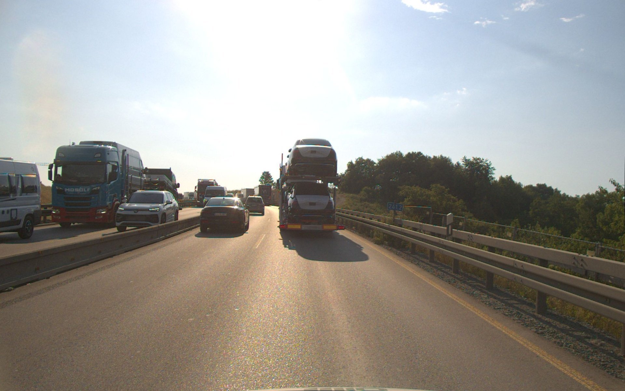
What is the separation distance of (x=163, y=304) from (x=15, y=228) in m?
12.0

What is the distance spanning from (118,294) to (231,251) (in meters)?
6.85

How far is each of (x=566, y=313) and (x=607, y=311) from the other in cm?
229

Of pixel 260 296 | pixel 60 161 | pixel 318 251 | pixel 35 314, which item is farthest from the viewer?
pixel 60 161

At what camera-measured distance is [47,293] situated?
321 inches

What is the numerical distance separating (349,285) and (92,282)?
4.48 metres

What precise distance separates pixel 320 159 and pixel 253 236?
3832 millimetres

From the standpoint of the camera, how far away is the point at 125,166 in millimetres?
25618

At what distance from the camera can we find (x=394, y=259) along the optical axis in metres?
13.3

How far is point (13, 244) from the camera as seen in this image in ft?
51.9

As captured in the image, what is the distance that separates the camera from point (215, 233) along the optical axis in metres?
21.5

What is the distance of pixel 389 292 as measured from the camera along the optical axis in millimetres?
8641

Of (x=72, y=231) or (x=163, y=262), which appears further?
(x=72, y=231)

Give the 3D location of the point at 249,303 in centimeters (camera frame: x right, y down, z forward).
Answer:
(-96, 150, 740)

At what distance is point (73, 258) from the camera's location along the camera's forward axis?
423 inches

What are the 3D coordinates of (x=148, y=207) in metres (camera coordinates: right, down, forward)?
(-6.95, 0.58, 21.66)

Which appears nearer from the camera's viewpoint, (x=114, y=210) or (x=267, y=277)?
(x=267, y=277)

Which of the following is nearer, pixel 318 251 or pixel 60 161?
pixel 318 251

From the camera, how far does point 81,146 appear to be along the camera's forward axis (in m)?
23.7

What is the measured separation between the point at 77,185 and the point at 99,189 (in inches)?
37.3

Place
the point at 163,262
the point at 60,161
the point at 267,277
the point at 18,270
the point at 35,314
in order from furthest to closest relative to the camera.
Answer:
the point at 60,161, the point at 163,262, the point at 267,277, the point at 18,270, the point at 35,314

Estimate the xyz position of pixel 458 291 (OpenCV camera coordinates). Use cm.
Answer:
(235, 158, 876)

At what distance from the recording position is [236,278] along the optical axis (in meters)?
9.98
